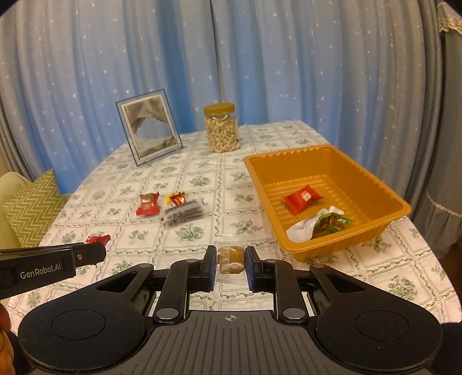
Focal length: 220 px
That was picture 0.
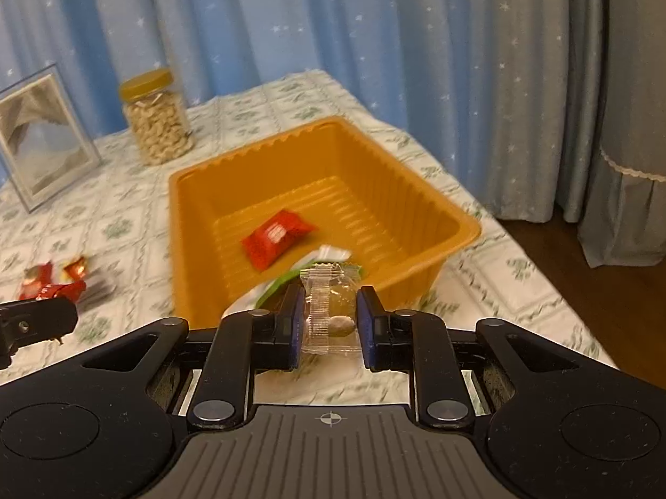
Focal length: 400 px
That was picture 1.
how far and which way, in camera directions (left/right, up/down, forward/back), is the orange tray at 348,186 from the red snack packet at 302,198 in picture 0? 0.107 m to the right, then 0.024 m up, then 0.012 m forward.
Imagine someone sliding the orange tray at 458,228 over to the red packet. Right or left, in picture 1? Left.
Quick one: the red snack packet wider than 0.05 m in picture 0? Nope.
